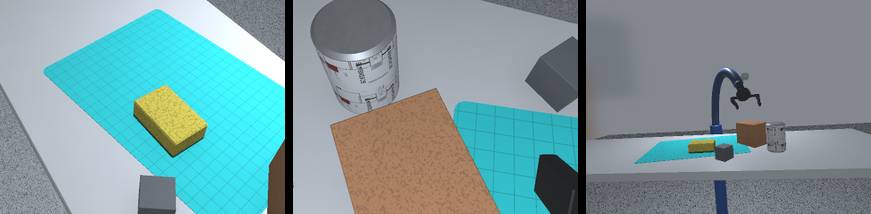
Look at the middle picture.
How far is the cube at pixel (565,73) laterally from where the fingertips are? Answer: Right by 15.9 centimetres
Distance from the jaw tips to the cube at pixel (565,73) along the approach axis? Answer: 17.2 centimetres
